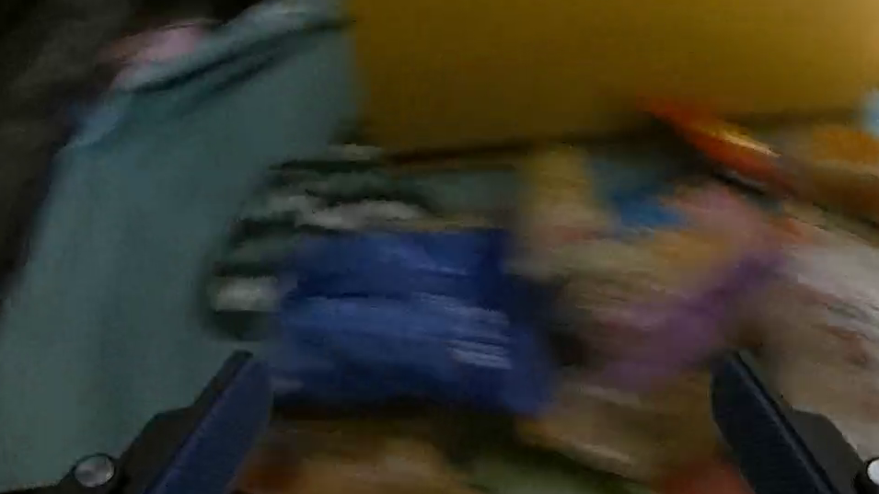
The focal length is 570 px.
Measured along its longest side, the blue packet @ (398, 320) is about 96 mm.
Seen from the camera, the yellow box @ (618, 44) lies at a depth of 261 mm.
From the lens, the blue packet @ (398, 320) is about 173 mm away.
